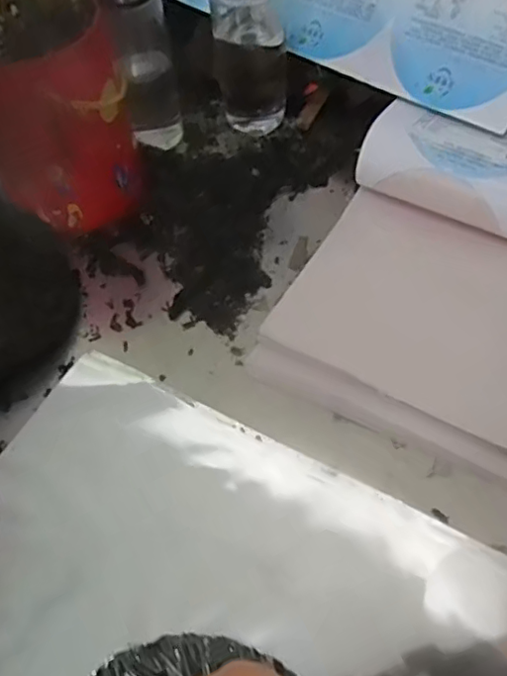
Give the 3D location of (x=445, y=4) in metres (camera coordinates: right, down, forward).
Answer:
(0.188, -0.322, 0.601)

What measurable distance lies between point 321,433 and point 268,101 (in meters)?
0.473

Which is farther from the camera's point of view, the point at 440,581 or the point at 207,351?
the point at 207,351

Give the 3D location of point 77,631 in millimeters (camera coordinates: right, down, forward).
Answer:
(-136, 227, 418)

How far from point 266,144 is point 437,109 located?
7.51 inches

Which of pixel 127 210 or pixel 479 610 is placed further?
pixel 127 210

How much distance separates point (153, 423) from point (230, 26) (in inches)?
16.47

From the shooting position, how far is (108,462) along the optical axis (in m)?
0.481

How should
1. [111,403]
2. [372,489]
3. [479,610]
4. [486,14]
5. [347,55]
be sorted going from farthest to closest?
[347,55] → [486,14] → [111,403] → [372,489] → [479,610]

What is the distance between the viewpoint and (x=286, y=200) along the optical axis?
2.147 feet

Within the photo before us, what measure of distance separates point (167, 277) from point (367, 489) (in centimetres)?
29.7

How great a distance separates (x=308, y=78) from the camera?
0.722 m

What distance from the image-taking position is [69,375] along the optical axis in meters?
0.537

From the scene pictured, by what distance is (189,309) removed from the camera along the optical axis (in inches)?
22.65

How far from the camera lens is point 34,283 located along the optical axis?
1.865ft

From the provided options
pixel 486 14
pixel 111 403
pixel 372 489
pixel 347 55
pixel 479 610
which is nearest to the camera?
pixel 479 610

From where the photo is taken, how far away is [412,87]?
616 millimetres

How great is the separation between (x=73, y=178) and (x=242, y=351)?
0.231m

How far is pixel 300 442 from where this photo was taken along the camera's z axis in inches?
19.03

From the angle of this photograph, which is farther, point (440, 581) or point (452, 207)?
point (452, 207)

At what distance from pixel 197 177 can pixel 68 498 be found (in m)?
0.386

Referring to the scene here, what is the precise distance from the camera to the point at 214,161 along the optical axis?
2.257 feet

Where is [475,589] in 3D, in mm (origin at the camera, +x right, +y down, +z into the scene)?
(167, 189, 405)
